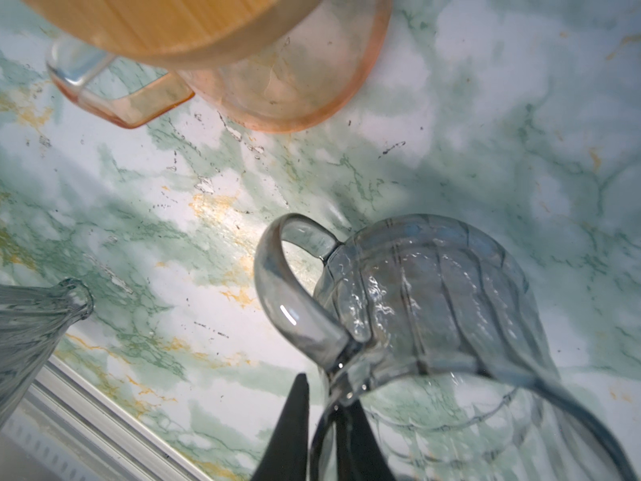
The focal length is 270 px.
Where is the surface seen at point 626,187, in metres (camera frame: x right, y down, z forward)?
(0.142, -0.023, 0.123)

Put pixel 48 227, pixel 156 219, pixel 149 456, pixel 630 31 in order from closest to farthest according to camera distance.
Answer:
1. pixel 630 31
2. pixel 156 219
3. pixel 48 227
4. pixel 149 456

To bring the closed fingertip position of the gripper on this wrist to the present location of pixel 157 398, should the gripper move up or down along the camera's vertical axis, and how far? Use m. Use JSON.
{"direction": "down", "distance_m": 0.071}

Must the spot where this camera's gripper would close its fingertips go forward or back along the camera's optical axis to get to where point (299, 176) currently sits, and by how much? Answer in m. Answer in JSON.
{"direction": "forward", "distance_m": 0.057}

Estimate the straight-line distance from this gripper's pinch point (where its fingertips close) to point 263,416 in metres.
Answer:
0.136

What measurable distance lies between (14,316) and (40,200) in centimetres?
8.5

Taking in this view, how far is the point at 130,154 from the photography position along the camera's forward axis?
17.1 centimetres

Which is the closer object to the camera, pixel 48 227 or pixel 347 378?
pixel 347 378

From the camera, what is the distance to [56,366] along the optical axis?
236 millimetres

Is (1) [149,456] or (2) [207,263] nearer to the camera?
(2) [207,263]

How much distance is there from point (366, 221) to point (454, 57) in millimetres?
84

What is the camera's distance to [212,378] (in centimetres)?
20.3

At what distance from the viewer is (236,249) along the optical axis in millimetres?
172

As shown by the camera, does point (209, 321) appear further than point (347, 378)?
Yes

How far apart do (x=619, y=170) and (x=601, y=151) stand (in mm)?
12

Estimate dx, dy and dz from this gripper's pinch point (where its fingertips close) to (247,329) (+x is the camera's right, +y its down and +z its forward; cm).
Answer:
(-4.9, 0.9, 9.0)

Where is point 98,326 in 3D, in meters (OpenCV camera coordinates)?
(-0.176, 0.063, 0.214)

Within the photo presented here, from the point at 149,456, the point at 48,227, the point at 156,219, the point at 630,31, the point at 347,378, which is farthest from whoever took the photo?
the point at 149,456

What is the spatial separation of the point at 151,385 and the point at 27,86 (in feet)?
0.706

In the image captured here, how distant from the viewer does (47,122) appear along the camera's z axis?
0.178m

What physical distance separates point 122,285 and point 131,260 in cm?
2.3

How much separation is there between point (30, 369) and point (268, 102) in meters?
0.202

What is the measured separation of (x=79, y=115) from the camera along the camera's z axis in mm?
172

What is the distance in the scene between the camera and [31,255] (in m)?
0.210

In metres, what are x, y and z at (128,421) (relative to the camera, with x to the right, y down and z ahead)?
(-0.165, 0.145, 0.235)

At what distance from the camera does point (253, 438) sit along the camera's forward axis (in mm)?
210

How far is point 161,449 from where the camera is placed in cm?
23.5
